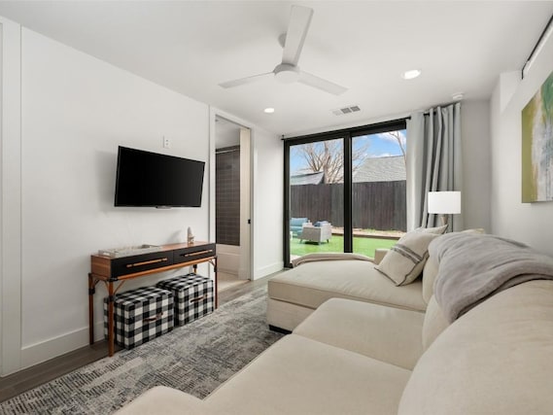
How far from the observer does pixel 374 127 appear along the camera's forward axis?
3.93m

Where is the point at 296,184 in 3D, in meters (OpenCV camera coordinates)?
(0.38, -0.43, 4.80)

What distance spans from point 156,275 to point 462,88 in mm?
3864

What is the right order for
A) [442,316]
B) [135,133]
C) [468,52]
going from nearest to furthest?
1. [442,316]
2. [468,52]
3. [135,133]

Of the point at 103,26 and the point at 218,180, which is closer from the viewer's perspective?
the point at 103,26

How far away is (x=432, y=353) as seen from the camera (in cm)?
61

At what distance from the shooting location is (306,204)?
4.66 meters

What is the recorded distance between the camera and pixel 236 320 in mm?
2626

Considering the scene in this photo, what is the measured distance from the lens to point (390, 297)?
5.98 feet

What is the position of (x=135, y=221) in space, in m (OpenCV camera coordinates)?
(-1.40, 0.14, 2.63)

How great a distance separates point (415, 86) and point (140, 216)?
3.21m

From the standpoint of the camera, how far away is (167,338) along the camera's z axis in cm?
227

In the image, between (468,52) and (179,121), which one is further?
(179,121)

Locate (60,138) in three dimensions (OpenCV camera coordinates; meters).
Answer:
(-1.72, -0.55, 2.13)

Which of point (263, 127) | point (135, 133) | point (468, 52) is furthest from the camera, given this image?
point (263, 127)

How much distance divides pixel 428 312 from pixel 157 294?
2.10m

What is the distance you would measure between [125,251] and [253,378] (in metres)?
1.79

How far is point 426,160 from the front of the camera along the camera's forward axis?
342cm

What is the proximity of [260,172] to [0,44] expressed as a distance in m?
3.06

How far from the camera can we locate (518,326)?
0.50 metres

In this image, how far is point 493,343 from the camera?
0.48 m

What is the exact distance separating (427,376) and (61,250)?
2567 mm

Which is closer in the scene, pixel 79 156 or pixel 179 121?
pixel 79 156
